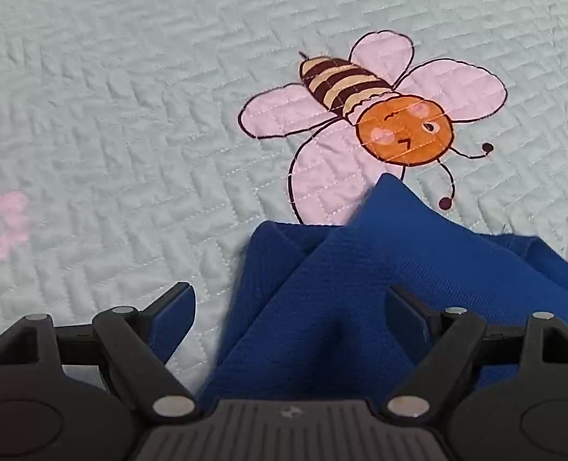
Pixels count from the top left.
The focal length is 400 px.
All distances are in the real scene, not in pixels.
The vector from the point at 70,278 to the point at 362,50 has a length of 10 inches.
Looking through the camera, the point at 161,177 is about 9 inches away.
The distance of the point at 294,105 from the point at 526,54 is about 9 inches.
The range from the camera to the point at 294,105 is 10 inches.
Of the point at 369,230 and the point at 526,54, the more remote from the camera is the point at 526,54.
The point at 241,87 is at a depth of 10 inches.
